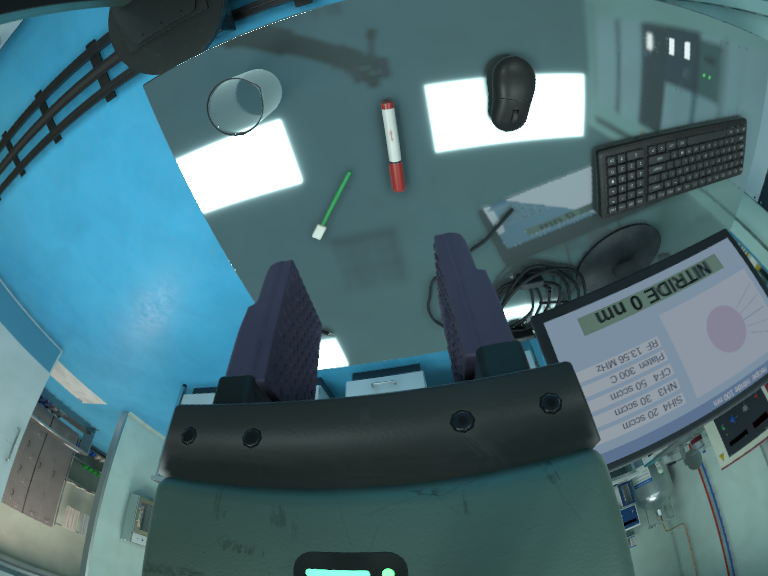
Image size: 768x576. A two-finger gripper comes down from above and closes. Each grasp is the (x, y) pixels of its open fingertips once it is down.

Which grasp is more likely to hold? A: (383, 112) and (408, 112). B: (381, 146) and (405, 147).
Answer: B

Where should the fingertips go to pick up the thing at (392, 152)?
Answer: [[379, 147], [407, 144]]

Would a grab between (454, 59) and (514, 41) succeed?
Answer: No

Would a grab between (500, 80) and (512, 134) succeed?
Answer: No

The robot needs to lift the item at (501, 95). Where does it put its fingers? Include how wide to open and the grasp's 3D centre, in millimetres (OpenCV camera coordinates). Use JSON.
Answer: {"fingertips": [[480, 92], [537, 90]], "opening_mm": 86, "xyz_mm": [172, -269, 388]}

